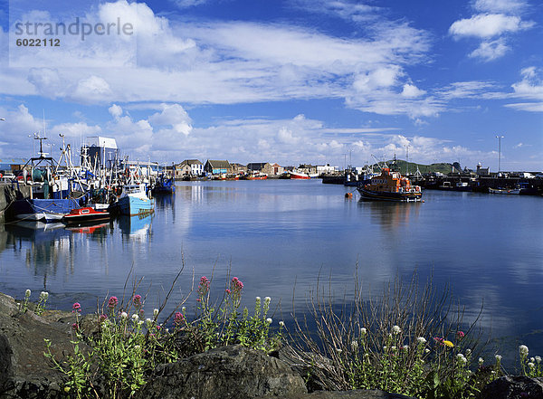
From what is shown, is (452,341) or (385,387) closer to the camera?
(385,387)

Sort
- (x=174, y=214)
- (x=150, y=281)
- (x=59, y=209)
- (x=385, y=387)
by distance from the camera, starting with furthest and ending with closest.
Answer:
(x=174, y=214) > (x=59, y=209) > (x=150, y=281) > (x=385, y=387)

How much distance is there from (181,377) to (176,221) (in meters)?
42.2

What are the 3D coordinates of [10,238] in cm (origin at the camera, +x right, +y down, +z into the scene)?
(-1890, 282, 3225)

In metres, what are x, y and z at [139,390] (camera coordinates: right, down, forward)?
(-1.38, 2.00, 4.67)

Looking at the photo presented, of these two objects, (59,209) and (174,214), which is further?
(174,214)

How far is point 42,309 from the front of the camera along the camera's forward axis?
949 cm

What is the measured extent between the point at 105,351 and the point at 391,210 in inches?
2300

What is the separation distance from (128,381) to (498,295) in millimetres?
16098

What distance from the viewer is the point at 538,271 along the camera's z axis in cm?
2188

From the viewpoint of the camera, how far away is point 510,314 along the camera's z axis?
48.2 ft

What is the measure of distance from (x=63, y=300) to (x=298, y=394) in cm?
1369

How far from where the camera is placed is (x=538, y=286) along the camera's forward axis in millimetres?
18688

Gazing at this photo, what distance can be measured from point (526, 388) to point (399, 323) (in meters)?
2.39

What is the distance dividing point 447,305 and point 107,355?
13.4m

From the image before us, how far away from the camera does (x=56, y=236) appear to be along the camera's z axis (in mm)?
33625

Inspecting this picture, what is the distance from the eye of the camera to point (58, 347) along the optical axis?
234 inches

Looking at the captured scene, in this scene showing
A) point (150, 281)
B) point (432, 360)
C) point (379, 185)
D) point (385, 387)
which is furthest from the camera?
point (379, 185)

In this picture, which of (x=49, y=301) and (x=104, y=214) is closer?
(x=49, y=301)

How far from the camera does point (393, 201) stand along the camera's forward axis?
7500 cm

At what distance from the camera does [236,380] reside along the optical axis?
14.8ft

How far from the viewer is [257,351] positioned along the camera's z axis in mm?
4848

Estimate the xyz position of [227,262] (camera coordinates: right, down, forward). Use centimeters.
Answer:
(-229, 331, 2325)
